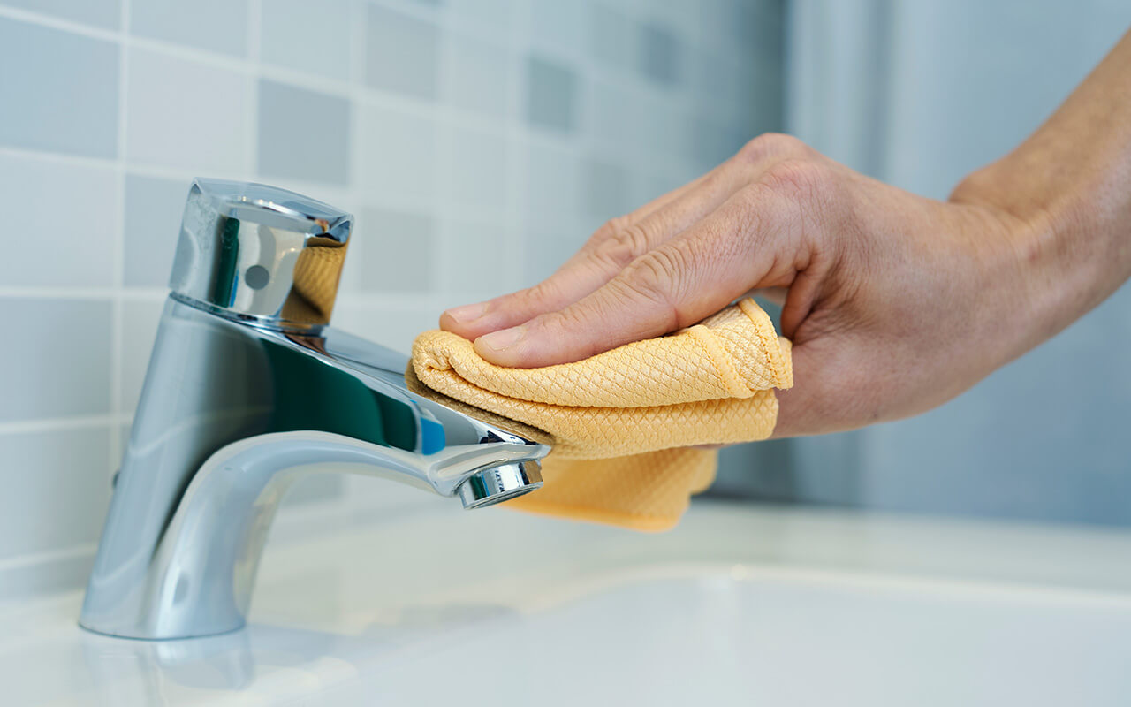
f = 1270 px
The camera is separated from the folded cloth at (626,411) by 36.9 cm.
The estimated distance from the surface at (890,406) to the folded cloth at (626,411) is 12.7 cm.
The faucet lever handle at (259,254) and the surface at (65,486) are 14.2 cm apart.
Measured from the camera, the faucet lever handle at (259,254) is 37.3 cm away.
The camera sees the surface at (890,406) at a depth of 45.1 cm.
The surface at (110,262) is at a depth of 46.0 cm.
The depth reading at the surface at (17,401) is 43.4 cm.
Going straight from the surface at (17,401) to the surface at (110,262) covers 6.0 cm.
